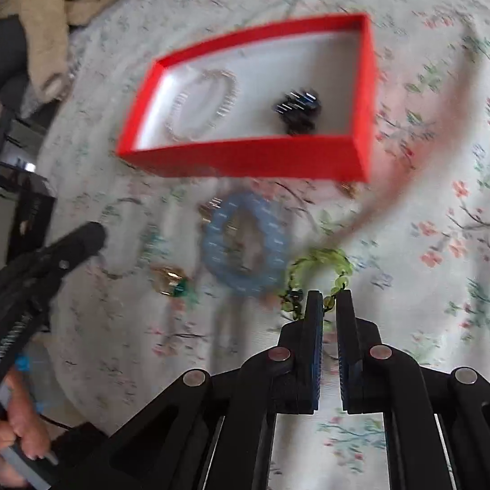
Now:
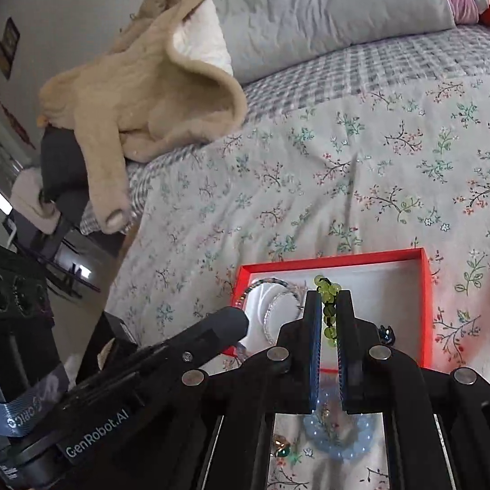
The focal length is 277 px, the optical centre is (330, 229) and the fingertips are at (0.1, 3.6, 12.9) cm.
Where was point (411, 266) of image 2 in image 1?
[348, 37]
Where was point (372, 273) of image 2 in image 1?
[300, 46]
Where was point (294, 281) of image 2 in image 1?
[212, 66]
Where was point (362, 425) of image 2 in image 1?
[271, 243]
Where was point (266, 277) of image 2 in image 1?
[181, 68]
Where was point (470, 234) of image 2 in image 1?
[429, 42]
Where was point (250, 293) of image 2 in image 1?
[160, 88]
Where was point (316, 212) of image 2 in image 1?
[254, 20]
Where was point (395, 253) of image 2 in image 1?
[331, 17]
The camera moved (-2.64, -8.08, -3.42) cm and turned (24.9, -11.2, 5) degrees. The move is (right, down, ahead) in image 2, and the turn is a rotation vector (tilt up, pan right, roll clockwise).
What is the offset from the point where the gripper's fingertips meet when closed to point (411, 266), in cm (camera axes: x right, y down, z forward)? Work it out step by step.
Same point in image 1: (348, 37)
Lens distortion: too large to triangulate
Estimated depth ≈ 20.7 cm
Right of the camera ≈ 6.3 cm
Down from the camera ≈ 2.8 cm
Offset = (right, down, depth) - fingertips = (6.3, 2.8, 20.7) - (0.1, 3.6, 12.9) = (6.2, -0.8, 7.8) cm
Between the fingers? no
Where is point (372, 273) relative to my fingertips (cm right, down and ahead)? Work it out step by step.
Same point in image 1: (300, 46)
Lens distortion: too large to triangulate
Estimated depth ≈ 22.3 cm
Right of the camera = (x - centre x) × depth / focal length = (372 - 330) × 22.3 / 277 = 3.4 cm
Down from the camera = (y - centre y) × depth / focal length = (273 - 229) × 22.3 / 277 = 3.5 cm
Offset = (right, down, depth) - fingertips = (3.4, 3.5, 22.3) - (0.1, 3.6, 12.9) = (3.3, -0.1, 9.4) cm
Between the fingers? no
